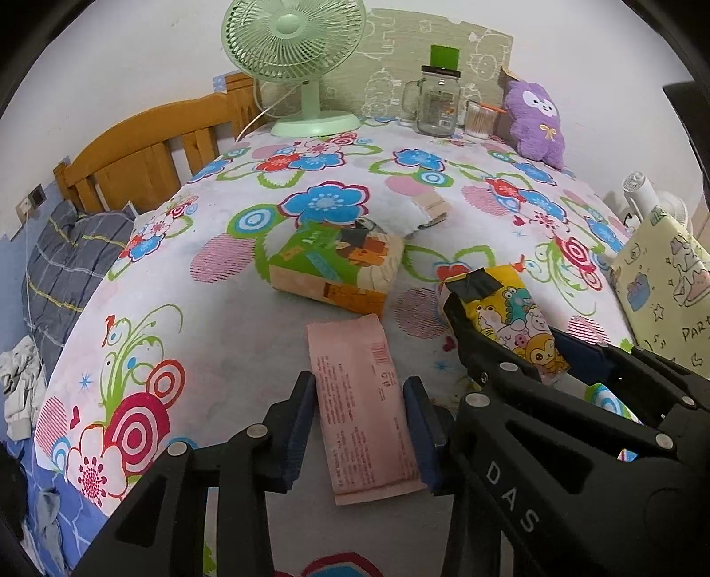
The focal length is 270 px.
Question: Next: the spot at (511, 240) or the spot at (269, 322), which is closer to the camera?
Answer: The spot at (269, 322) is nearer the lens.

Question: Next: the spot at (243, 268) or the spot at (515, 128), which is closer to the camera?
Answer: The spot at (243, 268) is nearer the lens.

Question: Next: the spot at (572, 173) or the spot at (435, 241), which is closer to the camera?
Answer: The spot at (435, 241) is nearer the lens.

Question: At what distance from the camera does the spot at (382, 439) appear, in centimeters?
Answer: It's roughly 10.3 cm from the lens.

Question: Checking: how far is the spot at (435, 241) from the spot at (572, 173), in centimeters?
Answer: roughly 52.0 cm

